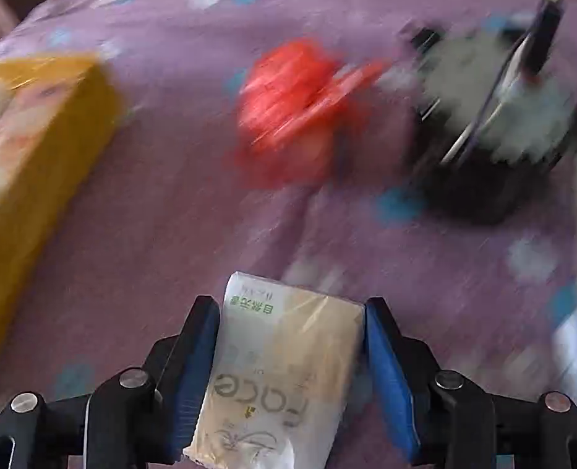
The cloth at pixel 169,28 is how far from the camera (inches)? Approximately 9.1 inches.
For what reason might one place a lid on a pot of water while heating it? A lid retains heat, so the water comes to the boil more quickly.
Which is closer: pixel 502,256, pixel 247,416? Pixel 247,416.
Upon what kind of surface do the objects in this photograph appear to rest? They appear to rest on a purple, cloth-like surface with scattered pale and blue patches.
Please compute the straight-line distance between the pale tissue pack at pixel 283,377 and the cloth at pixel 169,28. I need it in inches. Approximately 9.5 inches.
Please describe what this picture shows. A dark gripper holds a pale item with faint markings above a purple surface, while a red object, a dark object and a yellow-edged container appear blurred beyond it.
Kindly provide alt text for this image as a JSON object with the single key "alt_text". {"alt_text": "A pale item held between the dark fingers of a gripper, with blurred red, black and yellow-edged objects on a purple surface behind it."}
